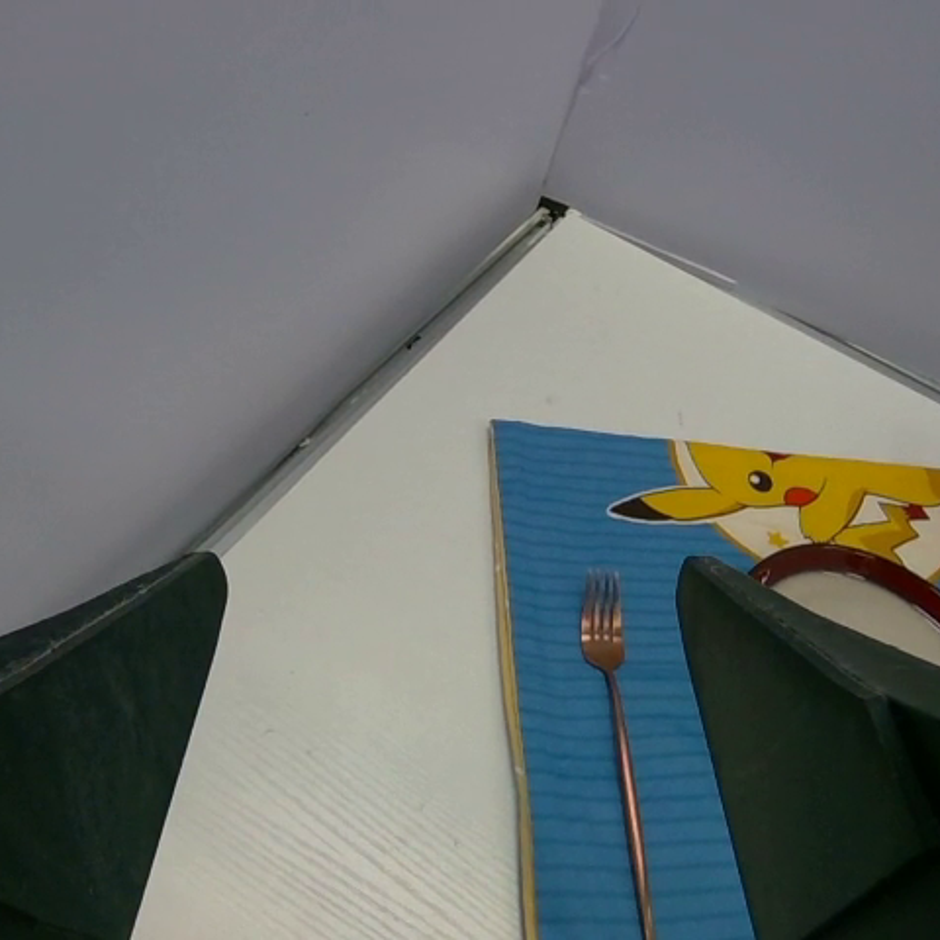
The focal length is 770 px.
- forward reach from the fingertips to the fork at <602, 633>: 6 inches.
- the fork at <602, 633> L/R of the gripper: Right.
